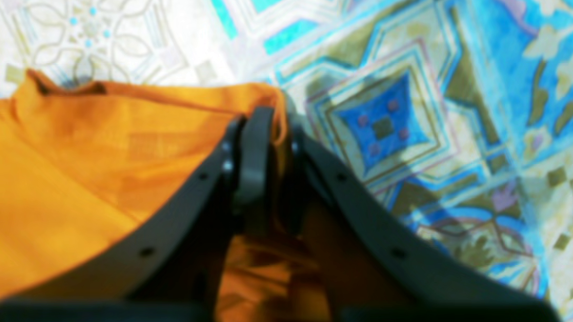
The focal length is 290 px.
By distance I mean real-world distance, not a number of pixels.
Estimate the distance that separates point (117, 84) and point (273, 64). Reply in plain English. The estimated distance from point (273, 64) to point (117, 84) is 6.2cm.
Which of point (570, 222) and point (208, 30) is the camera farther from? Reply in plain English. Comparing how far point (570, 222) and point (208, 30) are from the camera, the farther is point (570, 222).
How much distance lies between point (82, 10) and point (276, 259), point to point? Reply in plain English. The vector from point (82, 10) to point (276, 259) has a length of 12.4cm.
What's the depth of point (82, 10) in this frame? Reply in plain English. The estimated depth of point (82, 10) from the camera is 10.3cm.
